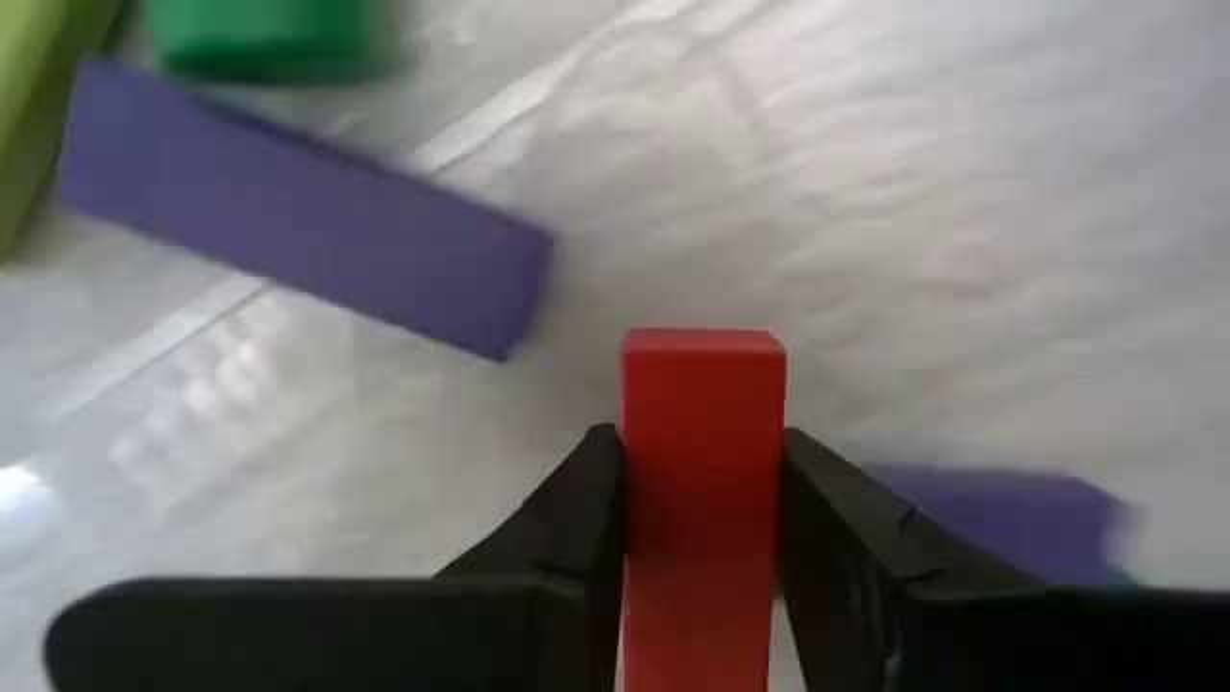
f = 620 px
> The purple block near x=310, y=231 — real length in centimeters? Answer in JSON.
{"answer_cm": 7.7}
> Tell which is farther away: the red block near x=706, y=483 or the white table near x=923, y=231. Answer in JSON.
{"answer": "white table"}
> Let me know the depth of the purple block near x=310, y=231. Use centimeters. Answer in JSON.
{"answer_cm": 10.0}
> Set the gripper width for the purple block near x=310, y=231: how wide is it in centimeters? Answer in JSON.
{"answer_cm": 2.3}
